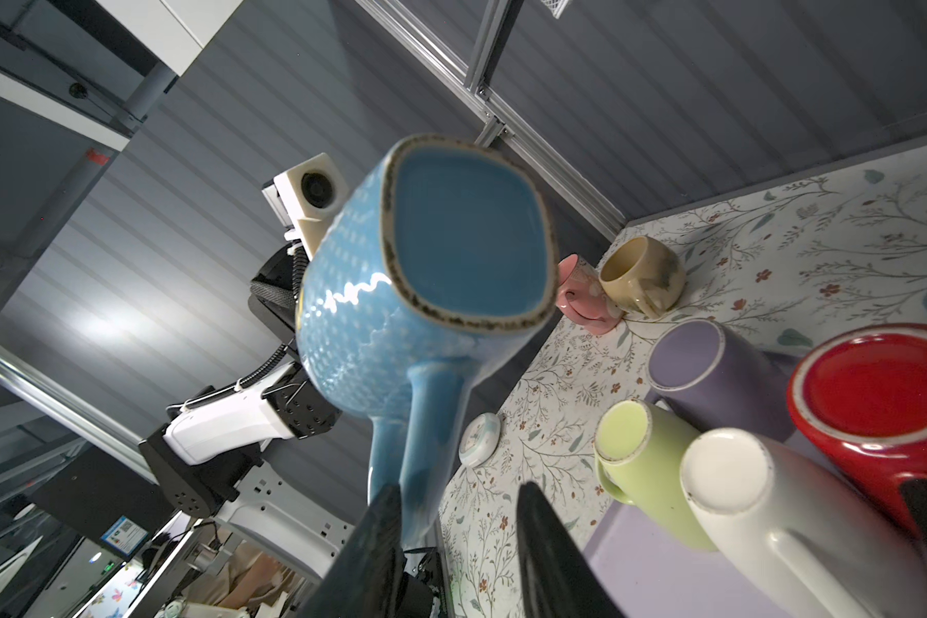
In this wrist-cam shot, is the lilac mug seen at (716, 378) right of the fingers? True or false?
true
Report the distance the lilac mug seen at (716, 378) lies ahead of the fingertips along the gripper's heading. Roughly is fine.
about 15 cm
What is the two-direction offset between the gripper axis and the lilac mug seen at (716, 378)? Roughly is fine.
right: 20 cm / down: 9 cm
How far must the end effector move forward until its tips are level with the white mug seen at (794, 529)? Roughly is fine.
about 4 cm
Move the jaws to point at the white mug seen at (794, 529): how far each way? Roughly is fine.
right: 17 cm / down: 9 cm
